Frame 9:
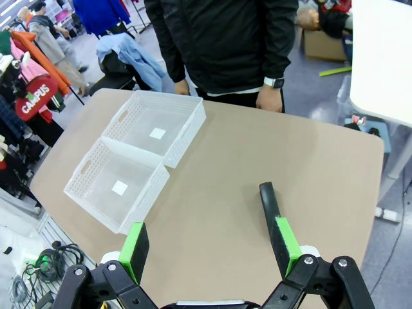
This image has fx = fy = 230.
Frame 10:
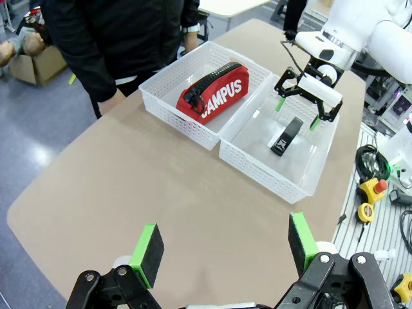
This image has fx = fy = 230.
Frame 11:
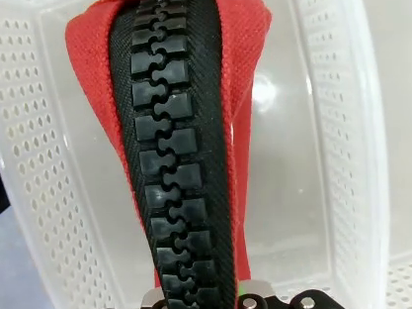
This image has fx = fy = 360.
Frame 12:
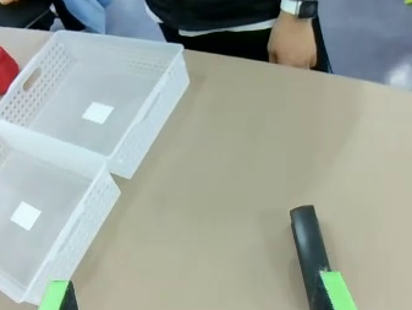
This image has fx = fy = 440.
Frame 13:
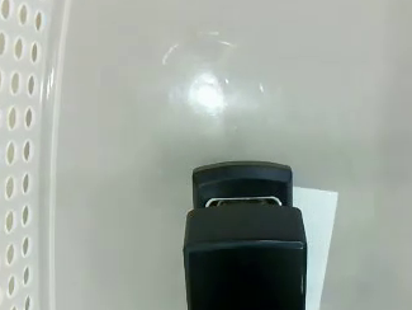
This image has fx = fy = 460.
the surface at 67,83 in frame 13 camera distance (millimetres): 173
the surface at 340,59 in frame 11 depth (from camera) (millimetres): 189
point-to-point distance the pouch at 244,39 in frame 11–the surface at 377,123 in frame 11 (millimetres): 117
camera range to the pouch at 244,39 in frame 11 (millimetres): 94
